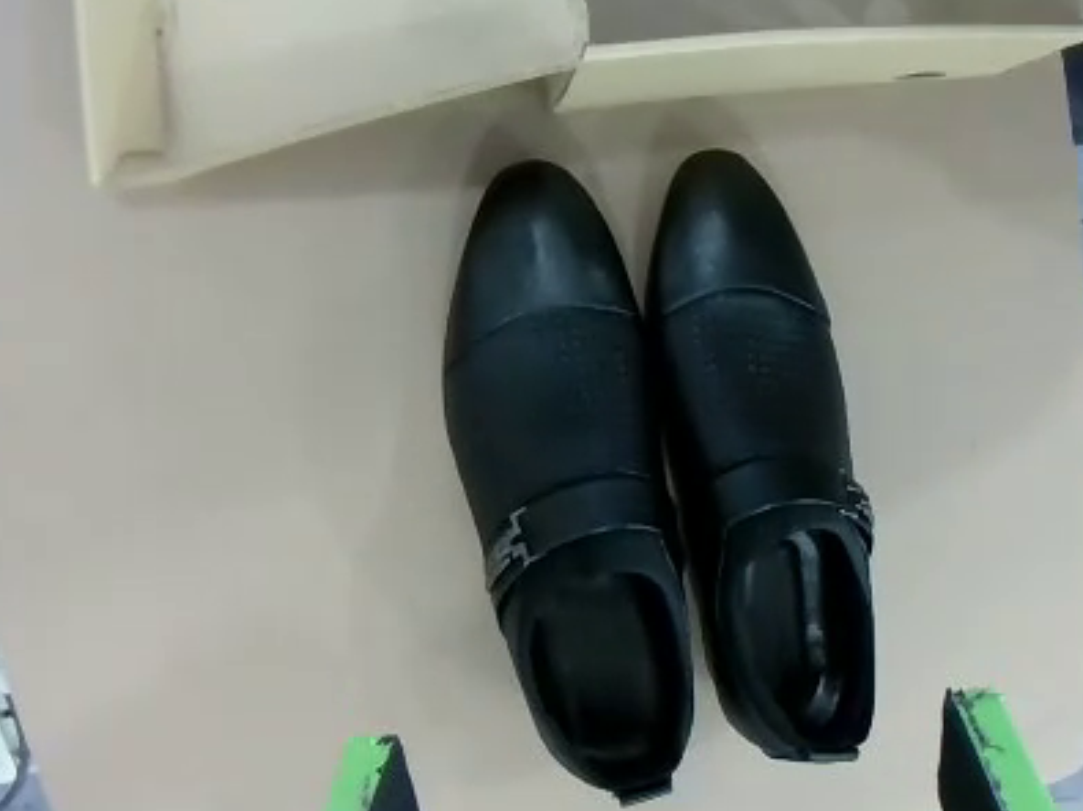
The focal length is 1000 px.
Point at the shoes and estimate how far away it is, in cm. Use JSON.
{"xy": [656, 469], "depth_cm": 40.1}
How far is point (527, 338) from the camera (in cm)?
40.2
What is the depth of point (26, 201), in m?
0.391
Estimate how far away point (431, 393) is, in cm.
44.5
